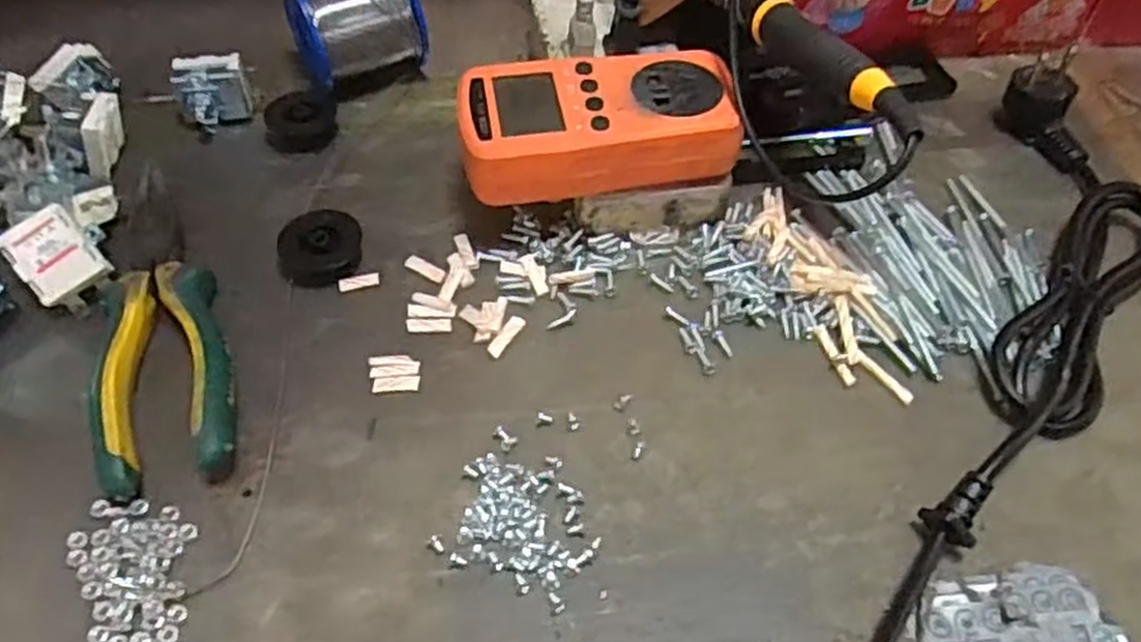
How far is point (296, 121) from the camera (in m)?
0.433
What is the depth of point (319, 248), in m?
0.374
